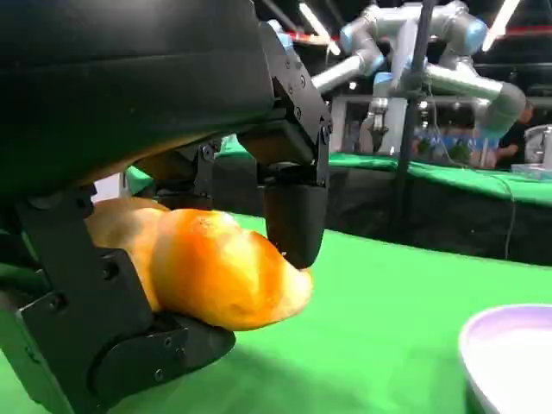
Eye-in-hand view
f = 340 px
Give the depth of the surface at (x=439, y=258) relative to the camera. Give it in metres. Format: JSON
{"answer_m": 0.421}
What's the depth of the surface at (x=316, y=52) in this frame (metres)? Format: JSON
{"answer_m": 4.143}
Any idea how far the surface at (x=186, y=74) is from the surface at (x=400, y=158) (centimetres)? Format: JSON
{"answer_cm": 75.9}
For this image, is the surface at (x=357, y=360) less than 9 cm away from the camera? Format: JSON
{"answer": false}
